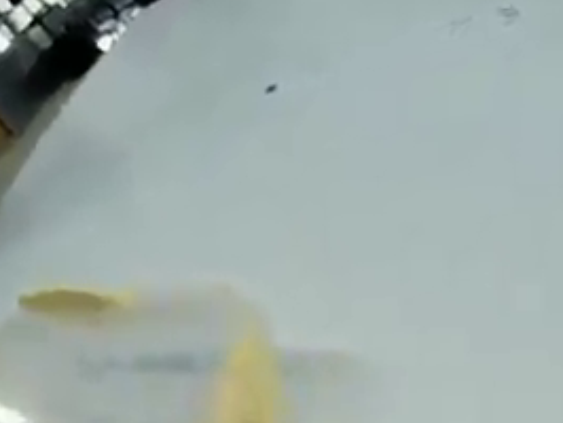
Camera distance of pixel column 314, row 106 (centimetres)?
The camera is 33.0 centimetres from pixel column 314, row 106.

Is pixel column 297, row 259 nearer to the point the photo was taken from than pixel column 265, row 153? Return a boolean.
true

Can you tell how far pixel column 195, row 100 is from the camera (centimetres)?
Maybe 44.3 centimetres.

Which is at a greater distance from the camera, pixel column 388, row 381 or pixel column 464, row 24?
Pixel column 464, row 24, I'd say.

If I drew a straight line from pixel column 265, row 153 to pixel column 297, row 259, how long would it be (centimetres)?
It's about 10.6 centimetres.

